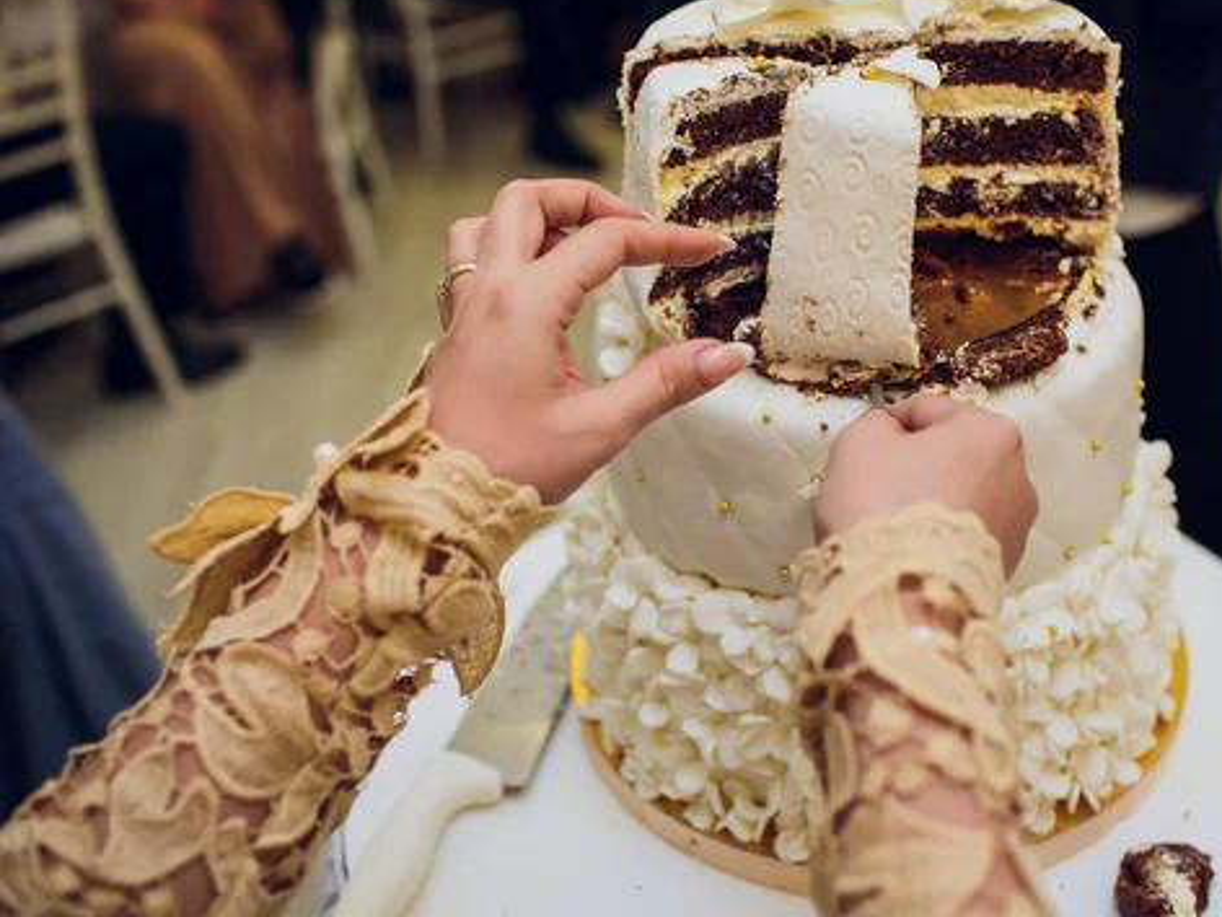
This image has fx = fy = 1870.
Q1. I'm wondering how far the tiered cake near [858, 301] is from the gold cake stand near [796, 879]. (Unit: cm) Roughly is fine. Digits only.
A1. 28

